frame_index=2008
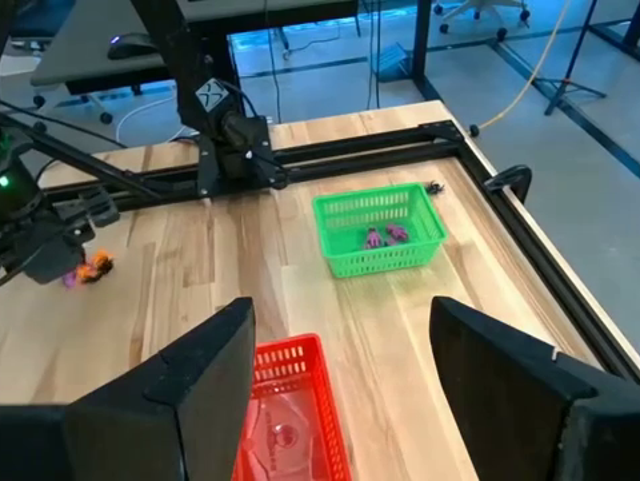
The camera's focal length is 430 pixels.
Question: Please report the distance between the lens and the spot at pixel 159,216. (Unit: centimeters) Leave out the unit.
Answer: 66.8

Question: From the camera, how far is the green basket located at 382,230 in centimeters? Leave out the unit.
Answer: 62.0

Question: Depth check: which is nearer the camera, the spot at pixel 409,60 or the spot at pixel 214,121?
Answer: spot at pixel 214,121

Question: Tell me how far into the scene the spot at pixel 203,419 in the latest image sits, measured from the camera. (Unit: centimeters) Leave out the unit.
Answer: 6.7

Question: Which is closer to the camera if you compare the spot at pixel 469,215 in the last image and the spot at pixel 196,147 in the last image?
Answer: spot at pixel 469,215 in the last image

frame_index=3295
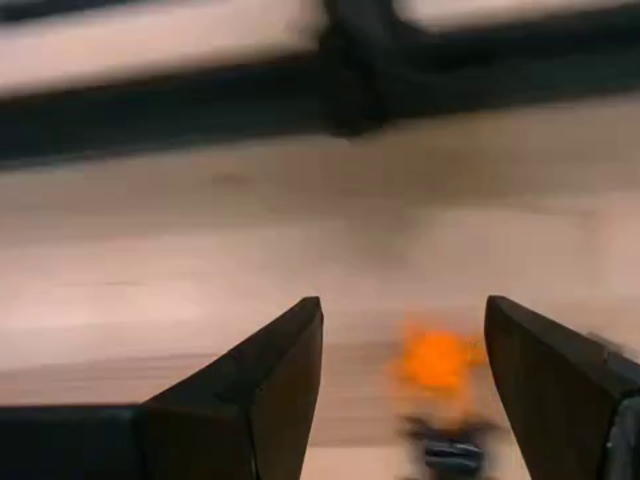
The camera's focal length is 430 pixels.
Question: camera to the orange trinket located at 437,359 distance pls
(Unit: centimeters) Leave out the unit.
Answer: 12.0

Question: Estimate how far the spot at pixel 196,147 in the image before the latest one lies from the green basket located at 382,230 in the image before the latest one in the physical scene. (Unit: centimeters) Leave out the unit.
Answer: 39.5

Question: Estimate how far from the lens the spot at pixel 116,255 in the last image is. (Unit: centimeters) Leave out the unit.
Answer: 14.5

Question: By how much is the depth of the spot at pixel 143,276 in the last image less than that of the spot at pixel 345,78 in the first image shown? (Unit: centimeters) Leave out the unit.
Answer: 259.7

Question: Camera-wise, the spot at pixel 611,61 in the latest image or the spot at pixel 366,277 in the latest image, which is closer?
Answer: spot at pixel 611,61 in the latest image

